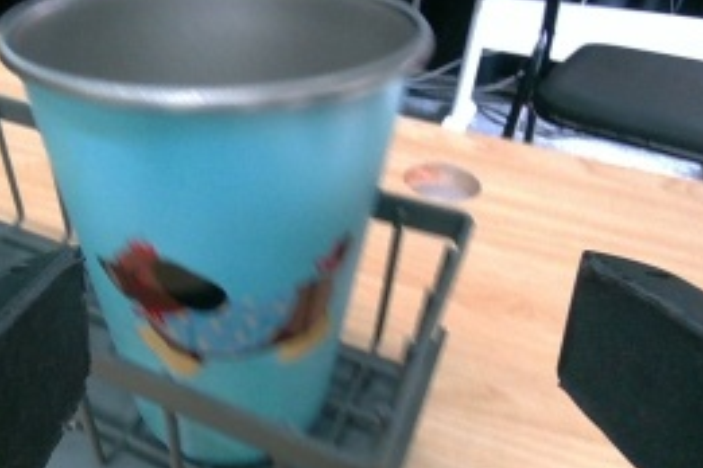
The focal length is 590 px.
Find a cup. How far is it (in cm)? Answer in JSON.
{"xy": [214, 76], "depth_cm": 15.8}
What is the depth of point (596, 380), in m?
0.082
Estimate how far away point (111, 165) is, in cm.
10.0
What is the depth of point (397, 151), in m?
0.416
